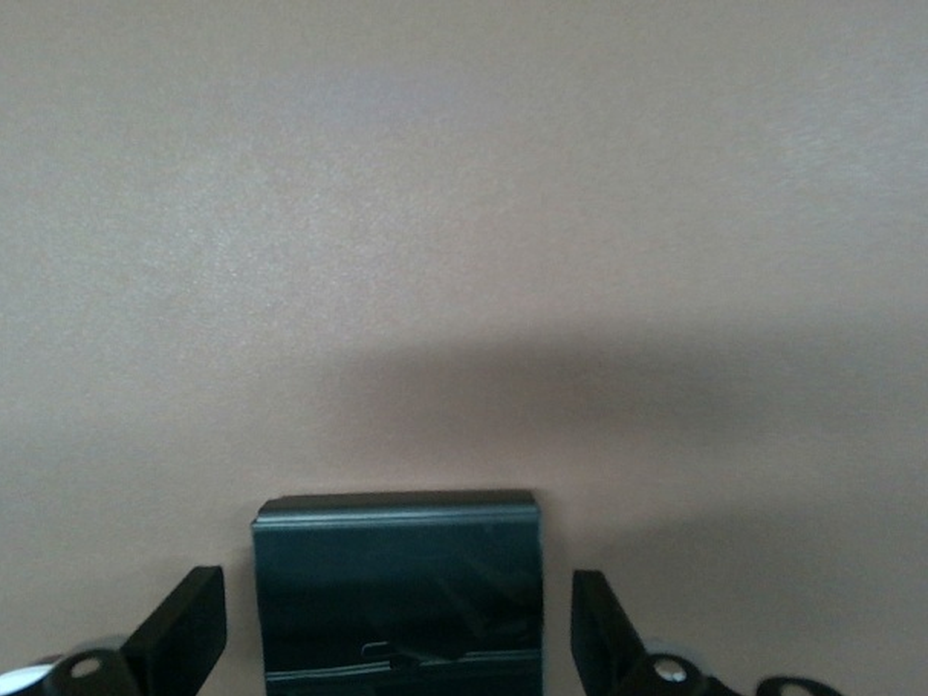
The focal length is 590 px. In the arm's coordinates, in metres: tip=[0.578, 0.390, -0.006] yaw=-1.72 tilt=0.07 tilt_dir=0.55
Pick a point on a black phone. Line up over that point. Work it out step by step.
Black phone: at (396, 612)
Spot straight below the gripper: (403, 585)
Error right in the picture ~ -0.001 m
Error up in the picture ~ 0.000 m
Picture right, in the arm's axes = (cos(yaw), sin(yaw)) = (cos(-1.72), sin(-1.72)) = (-0.149, -0.989)
Picture up, in the arm's axes = (-sin(yaw), cos(yaw)) = (0.989, -0.149)
Move = error right * picture right + error up * picture up = -0.001 * (-0.149, -0.989) + 0.000 * (0.989, -0.149) = (0.000, 0.001) m
Target = tip + move = (0.578, 0.390) + (0.000, 0.001) = (0.578, 0.391) m
Length of the move = sqrt(0.000**2 + 0.001**2) = 0.001 m
Lined up before moving (within 0.02 m)? 0.001 < 0.02, so yes
